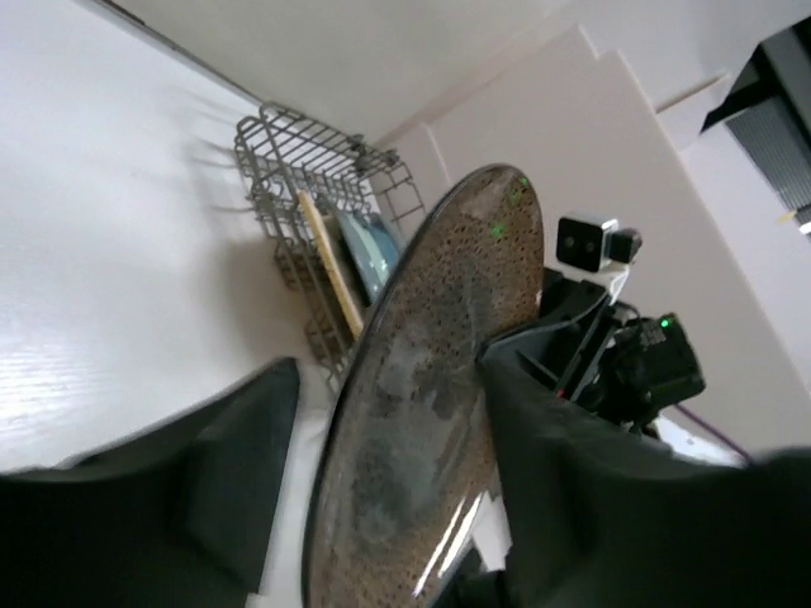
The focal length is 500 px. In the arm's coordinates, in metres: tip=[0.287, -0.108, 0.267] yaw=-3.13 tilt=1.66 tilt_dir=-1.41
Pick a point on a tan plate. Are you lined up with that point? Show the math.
Tan plate: pixel (407, 469)
Going straight down, the gripper lands at: (365, 376)
Gap right in the image ≈ 0.088 m
Gap up in the image ≈ 0.027 m (as if seen from straight overhead; perspective puts the point's pixel below the landing spot)
Image right, in the arm's axes = (cos(yaw), sin(yaw)) = (cos(-3.13), sin(-3.13)) = (-1.000, -0.012)
Image up, in the arm's axes = (-sin(yaw), cos(yaw)) = (0.012, -1.000)
Move = gap right · image right + gap up · image up = 0.088 · (-1.000, -0.012) + 0.027 · (0.012, -1.000) = (-0.088, -0.028) m
New position = tip + move = (0.287, -0.108) + (-0.088, -0.028) = (0.199, -0.136) m
Distance to move = √((-0.088)² + (-0.028)²) = 0.092 m
Lined up (within 0.02 m)? 0.092 ≥ 0.02, so no
